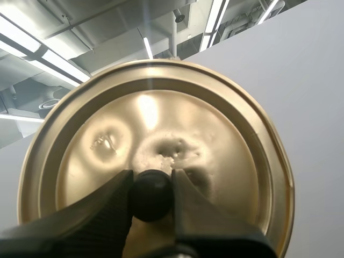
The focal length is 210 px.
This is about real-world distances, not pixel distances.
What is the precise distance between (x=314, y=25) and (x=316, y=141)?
0.524ft

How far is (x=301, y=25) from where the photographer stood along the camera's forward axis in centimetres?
28.3

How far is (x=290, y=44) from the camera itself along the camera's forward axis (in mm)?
280

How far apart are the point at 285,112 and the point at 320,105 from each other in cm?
4.6

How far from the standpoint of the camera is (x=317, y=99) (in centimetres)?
26.8

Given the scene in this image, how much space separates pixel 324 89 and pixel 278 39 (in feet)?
0.294

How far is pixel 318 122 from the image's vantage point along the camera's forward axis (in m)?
0.264

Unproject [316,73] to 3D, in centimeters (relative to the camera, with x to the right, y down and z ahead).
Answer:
(18.6, -7.2, 27.3)

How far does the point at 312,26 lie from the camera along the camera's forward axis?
0.925 ft

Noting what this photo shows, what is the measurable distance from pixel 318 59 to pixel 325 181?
0.519 feet

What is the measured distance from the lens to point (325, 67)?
0.273 meters

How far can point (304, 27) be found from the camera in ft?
0.927

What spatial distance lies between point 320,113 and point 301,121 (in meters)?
0.026

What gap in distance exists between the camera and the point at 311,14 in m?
0.284

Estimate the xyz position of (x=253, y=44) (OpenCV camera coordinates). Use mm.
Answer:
(104, -111, 279)

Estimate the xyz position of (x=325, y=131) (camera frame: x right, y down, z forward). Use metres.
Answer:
(0.188, 0.005, 0.261)

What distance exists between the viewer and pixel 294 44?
28.0 cm

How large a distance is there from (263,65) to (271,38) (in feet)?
0.134
